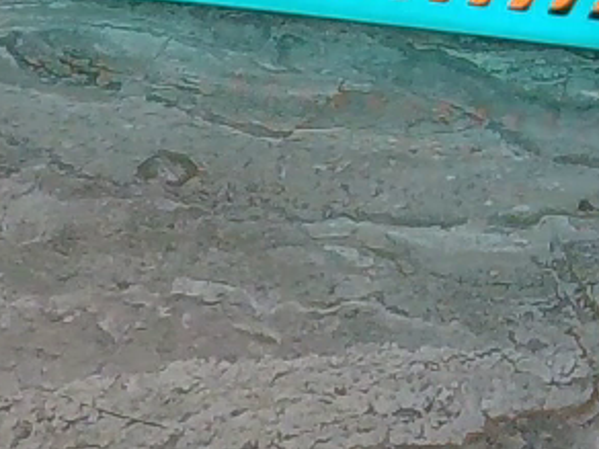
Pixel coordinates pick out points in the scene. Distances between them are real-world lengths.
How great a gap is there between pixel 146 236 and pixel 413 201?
0.065 metres

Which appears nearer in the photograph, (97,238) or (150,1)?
(97,238)

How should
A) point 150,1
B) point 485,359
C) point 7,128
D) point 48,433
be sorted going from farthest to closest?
point 150,1, point 7,128, point 485,359, point 48,433

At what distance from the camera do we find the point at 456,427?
6.41 inches

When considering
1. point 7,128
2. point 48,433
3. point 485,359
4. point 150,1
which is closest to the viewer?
point 48,433

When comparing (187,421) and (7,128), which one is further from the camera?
(7,128)

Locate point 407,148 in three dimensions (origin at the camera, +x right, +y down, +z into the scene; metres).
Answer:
(0.027, -0.019, 0.210)

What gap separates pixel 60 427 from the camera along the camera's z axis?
0.501 feet

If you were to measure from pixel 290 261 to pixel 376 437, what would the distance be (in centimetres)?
4.5

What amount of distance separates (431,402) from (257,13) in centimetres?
12.8

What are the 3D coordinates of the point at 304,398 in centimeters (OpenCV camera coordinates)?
(0.1, 3.6, 16.3)

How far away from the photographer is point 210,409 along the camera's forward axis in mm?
159

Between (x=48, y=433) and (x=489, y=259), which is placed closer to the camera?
(x=48, y=433)

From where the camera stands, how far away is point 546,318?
0.182 m

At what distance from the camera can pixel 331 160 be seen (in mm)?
205

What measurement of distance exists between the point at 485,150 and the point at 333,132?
0.039m

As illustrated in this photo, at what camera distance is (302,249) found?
186 millimetres

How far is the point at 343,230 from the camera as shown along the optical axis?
191 millimetres

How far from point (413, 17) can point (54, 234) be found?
116 mm

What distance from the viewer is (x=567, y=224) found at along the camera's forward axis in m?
0.199

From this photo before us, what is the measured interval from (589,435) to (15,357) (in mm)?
118

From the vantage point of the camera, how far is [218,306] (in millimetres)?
174

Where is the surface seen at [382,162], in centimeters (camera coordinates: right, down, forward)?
(2.0, -1.5, 20.6)
